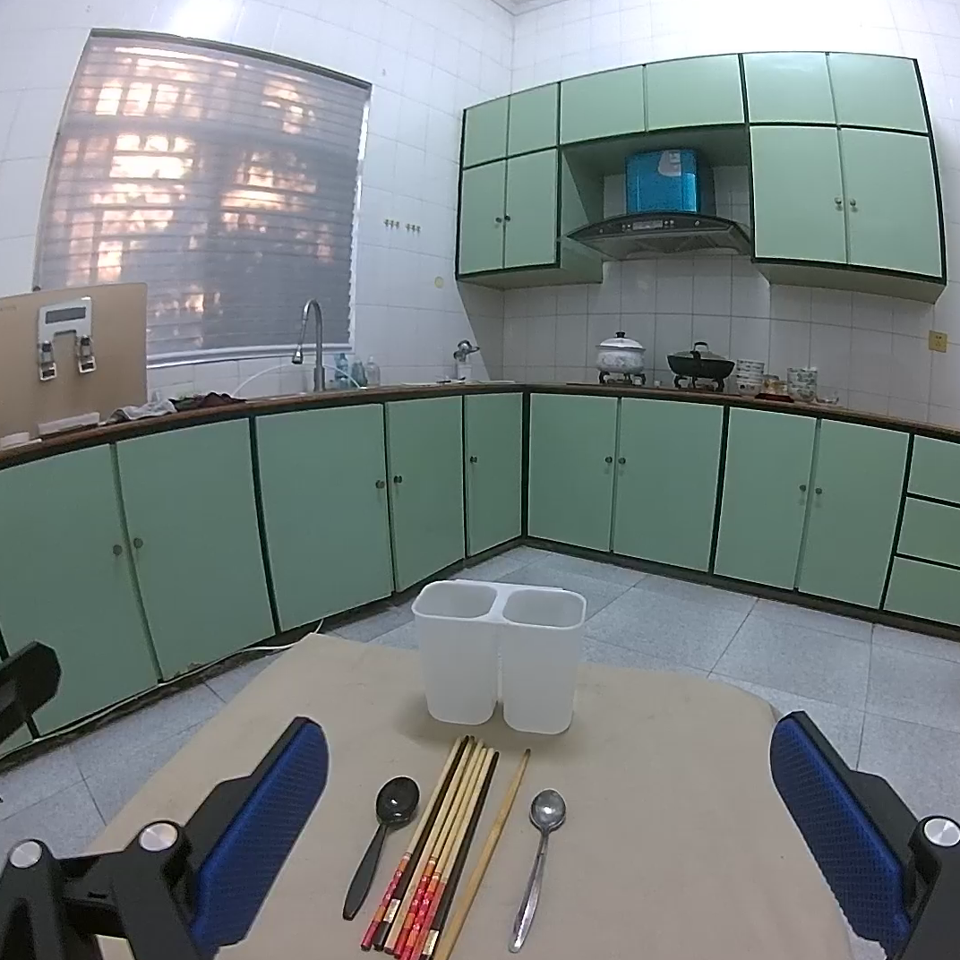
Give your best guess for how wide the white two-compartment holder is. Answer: About 14.0 cm
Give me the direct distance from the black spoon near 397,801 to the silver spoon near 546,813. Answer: About 11.8 cm
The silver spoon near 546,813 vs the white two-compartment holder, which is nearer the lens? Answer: The silver spoon
